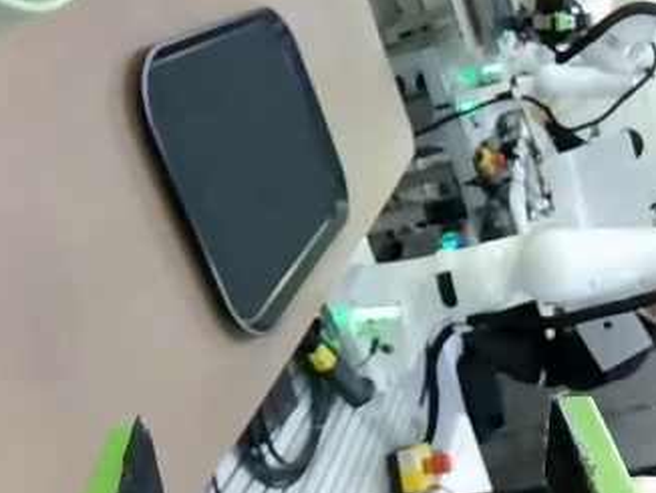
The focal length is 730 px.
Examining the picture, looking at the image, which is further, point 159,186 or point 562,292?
point 562,292

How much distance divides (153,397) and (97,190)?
148mm

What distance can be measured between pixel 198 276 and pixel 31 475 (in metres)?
0.235

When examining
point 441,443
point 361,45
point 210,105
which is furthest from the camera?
point 441,443

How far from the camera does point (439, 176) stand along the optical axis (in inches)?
114.89

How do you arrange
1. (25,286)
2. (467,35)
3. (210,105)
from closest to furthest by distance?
(25,286) → (210,105) → (467,35)

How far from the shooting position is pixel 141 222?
1.712 feet

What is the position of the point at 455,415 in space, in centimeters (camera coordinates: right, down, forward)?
(25.1, 33.7, 141.4)

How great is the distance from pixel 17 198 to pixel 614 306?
0.860 m

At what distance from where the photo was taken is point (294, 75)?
2.699ft

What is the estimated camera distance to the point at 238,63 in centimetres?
70.4

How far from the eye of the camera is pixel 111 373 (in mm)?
460

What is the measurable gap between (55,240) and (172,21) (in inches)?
10.36

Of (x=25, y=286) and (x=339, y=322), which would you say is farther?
(x=339, y=322)

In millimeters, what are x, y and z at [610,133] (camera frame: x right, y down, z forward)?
(1029, -391, 2507)

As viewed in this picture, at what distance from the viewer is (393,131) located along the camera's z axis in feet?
3.766

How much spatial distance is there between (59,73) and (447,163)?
2457mm

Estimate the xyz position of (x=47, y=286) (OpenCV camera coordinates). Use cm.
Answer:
(-16.9, 2.7, 42.2)

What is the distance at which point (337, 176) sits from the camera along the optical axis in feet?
2.862

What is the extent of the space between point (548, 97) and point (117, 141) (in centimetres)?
213.2

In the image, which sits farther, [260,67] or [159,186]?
[260,67]

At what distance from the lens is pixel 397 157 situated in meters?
1.131

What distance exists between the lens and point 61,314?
16.90 inches
